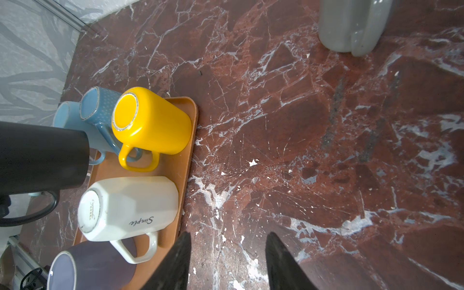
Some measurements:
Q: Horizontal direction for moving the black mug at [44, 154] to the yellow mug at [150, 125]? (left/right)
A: right
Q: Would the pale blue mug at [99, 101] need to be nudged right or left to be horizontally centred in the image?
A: right
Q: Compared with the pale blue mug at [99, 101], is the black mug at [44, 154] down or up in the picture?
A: down
